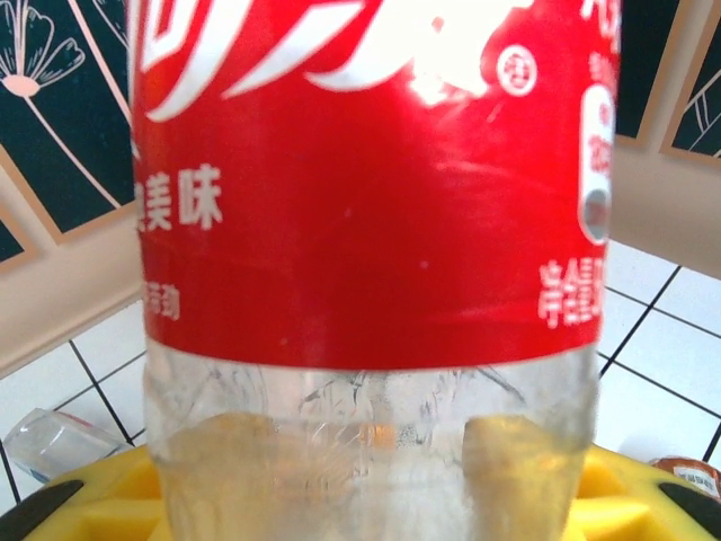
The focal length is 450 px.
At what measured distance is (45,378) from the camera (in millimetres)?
520

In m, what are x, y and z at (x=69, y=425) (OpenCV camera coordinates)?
(-0.301, 0.159, 0.460)

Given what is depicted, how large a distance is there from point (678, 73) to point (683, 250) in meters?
0.229

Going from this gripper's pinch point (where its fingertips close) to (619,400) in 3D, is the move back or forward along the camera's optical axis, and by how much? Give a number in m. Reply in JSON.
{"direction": "forward", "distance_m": 0.328}

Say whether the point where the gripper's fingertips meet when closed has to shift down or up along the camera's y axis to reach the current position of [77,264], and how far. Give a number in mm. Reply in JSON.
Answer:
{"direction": "up", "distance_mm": 46}

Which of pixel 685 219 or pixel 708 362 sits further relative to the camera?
pixel 685 219

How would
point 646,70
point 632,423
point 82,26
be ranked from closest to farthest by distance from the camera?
point 632,423
point 82,26
point 646,70

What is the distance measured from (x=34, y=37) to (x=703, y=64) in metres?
0.713

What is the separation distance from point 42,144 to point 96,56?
115mm

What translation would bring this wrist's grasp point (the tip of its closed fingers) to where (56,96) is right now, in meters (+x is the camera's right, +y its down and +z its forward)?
(-0.332, -0.228, 0.389)

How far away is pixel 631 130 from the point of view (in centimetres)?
57.2

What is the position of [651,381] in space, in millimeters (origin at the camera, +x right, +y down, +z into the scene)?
(288, 106, 433)

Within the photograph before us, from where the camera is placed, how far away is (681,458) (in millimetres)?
320

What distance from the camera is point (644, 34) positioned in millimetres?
512

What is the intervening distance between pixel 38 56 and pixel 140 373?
0.354m

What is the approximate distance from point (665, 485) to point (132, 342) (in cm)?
58.6

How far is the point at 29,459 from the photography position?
44.0 cm

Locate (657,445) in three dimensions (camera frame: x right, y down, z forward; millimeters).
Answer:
(262, 151, 386)

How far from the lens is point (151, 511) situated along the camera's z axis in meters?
0.058

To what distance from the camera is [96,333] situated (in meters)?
0.567

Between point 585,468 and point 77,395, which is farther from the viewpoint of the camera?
point 77,395

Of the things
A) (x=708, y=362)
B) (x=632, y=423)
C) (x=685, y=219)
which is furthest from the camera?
(x=685, y=219)

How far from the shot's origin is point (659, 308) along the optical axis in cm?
49.9

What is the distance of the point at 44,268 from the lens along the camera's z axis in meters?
0.547

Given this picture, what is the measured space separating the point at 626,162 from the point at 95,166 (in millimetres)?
686

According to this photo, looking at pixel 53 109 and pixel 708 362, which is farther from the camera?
pixel 53 109

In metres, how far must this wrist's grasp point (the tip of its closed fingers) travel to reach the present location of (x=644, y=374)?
0.452
